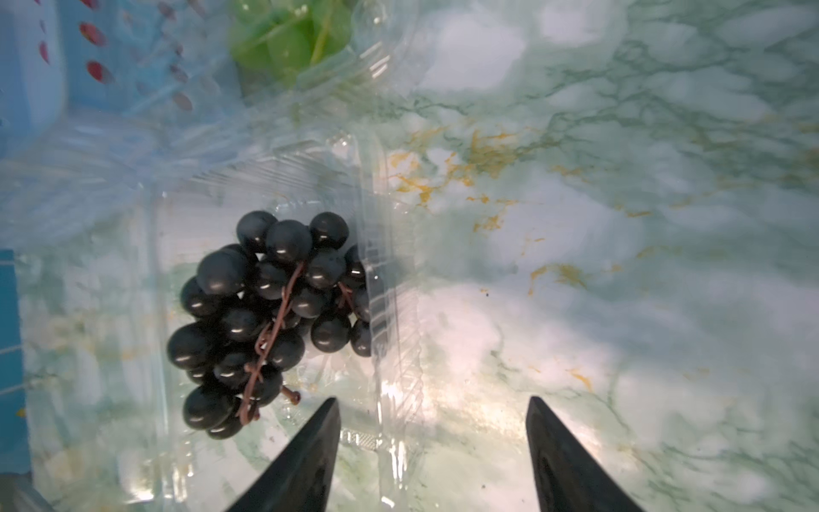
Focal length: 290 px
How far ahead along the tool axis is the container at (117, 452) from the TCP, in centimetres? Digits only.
9.8
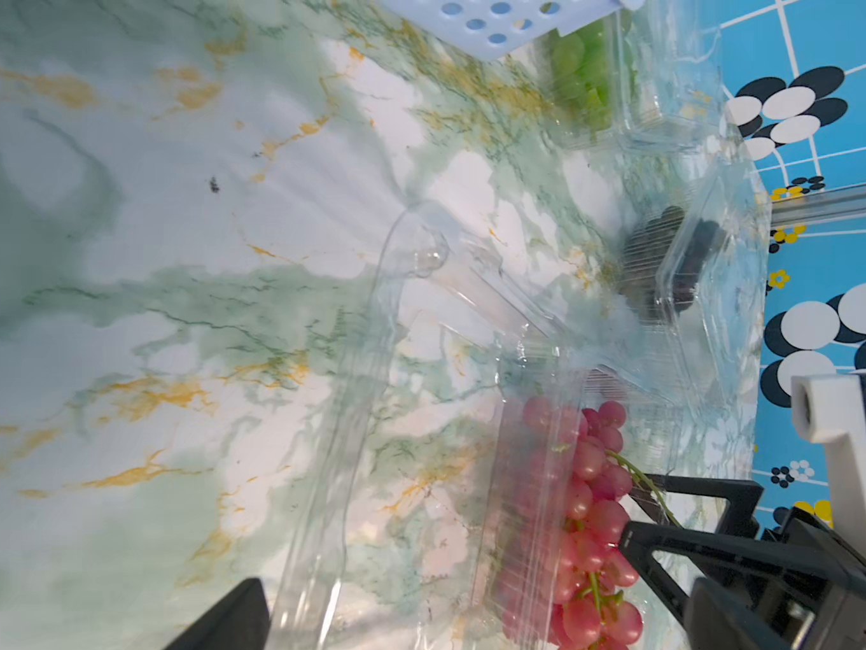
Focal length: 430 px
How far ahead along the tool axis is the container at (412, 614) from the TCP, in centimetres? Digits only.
7.2
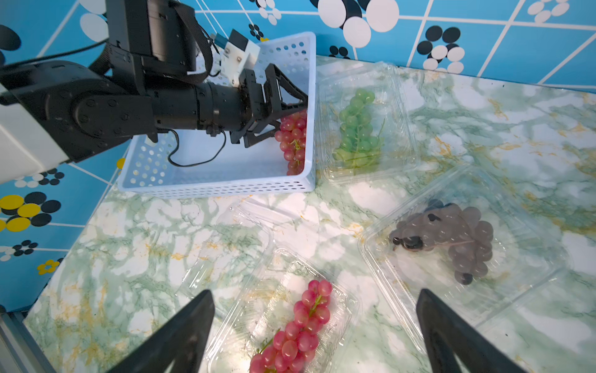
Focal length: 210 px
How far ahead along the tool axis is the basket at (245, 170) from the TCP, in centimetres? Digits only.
29.9
